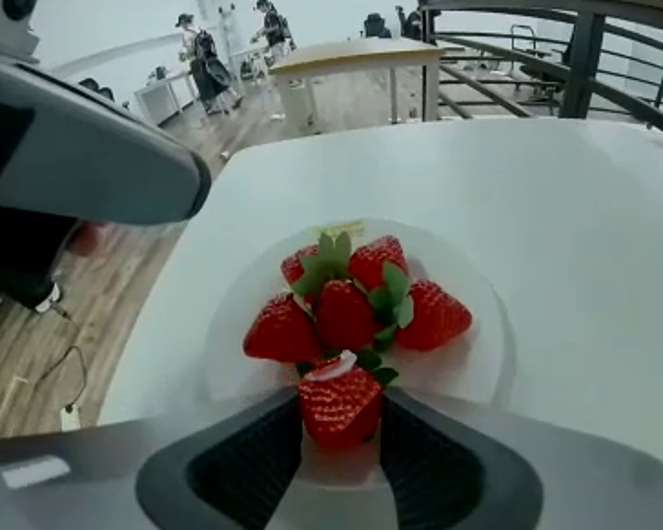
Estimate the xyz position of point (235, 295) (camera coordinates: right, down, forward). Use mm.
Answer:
(-61, 20, 171)

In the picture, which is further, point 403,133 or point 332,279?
point 403,133

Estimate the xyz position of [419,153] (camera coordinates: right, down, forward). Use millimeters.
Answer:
(92, -117, 267)

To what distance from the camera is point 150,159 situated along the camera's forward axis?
0.07 m

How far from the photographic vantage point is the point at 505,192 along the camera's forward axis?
206 mm

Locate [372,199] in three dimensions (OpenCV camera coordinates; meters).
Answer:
(0.035, -0.056, 0.228)

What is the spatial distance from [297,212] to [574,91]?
766mm

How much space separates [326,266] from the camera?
140 mm

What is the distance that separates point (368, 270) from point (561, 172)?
242 mm

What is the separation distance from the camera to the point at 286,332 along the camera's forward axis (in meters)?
0.12

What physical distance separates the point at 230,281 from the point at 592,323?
0.24 m

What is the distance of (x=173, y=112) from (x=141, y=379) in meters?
5.73

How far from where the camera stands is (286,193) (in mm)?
257

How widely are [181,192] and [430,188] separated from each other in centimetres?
20.2

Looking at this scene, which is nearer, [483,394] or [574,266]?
[483,394]

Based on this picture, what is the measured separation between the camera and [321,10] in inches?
161.53

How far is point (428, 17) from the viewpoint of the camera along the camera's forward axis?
1296 millimetres

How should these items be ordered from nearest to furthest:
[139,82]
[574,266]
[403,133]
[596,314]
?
[596,314], [574,266], [403,133], [139,82]

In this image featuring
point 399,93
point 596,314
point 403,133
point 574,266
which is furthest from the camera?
point 399,93

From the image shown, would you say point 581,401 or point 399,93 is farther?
point 399,93

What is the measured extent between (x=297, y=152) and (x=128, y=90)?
484.1cm

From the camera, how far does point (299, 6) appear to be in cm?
403.8

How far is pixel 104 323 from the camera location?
1231mm
